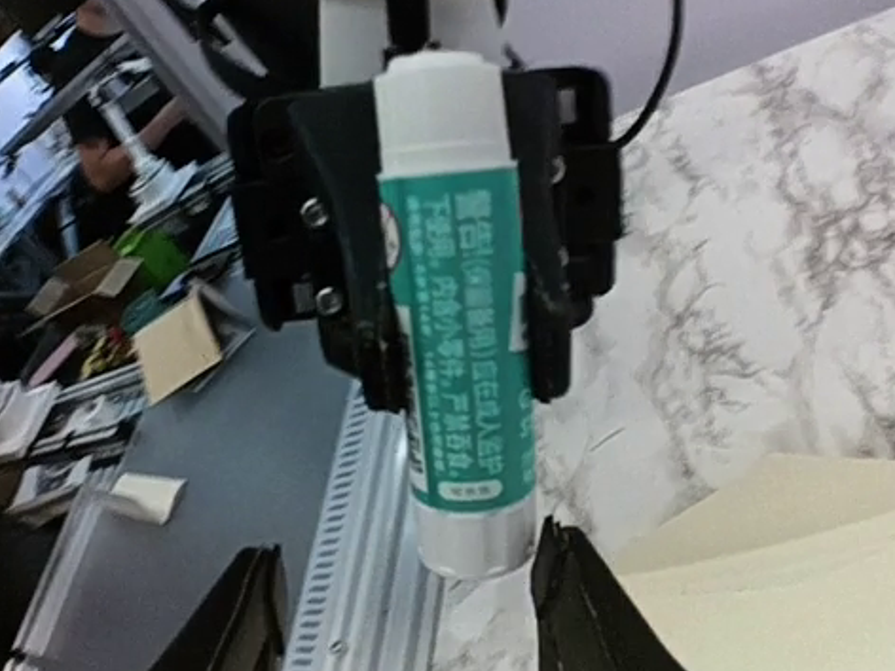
What is the forward (approach-axis) distance from the jaw tips to the glue tube seen at (x=450, y=182)? Answer in a sentence.
Depth-wise, along the approach, the glue tube seen at (x=450, y=182) lies in front of the fingers by 17 mm.

How much do the fingers need to go left or right to get in line with the glue tube seen at (x=450, y=182)? Answer in a sentence.
Centering the tool tip on the glue tube seen at (x=450, y=182) calls for a sideways translation of 7 mm right.

